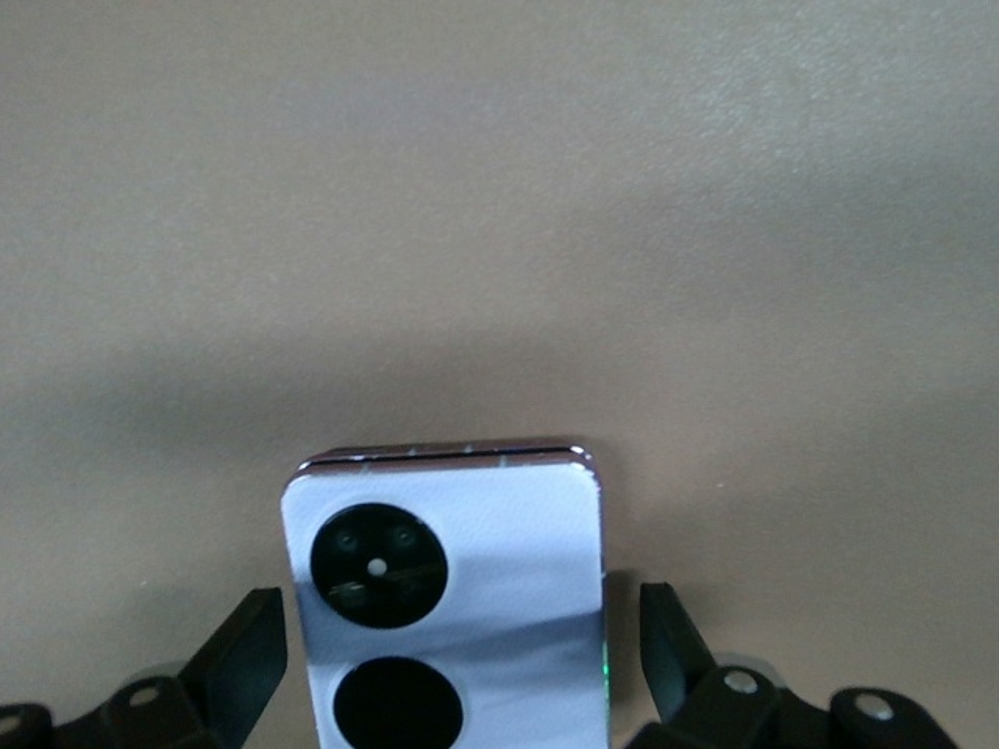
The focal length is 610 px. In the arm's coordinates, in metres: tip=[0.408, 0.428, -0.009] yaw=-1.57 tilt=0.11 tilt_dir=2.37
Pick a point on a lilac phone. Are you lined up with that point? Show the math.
Lilac phone: at (445, 599)
Where the gripper would land: (463, 596)
Offset right in the picture ≈ 0.000 m
Offset up in the picture ≈ 0.016 m
Picture right, in the arm's axes = (cos(yaw), sin(yaw)) = (cos(-1.57), sin(-1.57)) = (0.001, -1.000)
Picture up, in the arm's axes = (-sin(yaw), cos(yaw)) = (1.000, 0.001)
Move = offset right × picture right + offset up × picture up = 0.000 × (0.001, -1.000) + 0.016 × (1.000, 0.001) = (0.016, 0.000) m
Target = tip + move = (0.408, 0.428) + (0.016, 0.000) = (0.424, 0.428) m
Distance to move = √(0.016² + 0.000²) = 0.016 m
Lined up (within 0.02 m)? 0.016 < 0.02, so yes
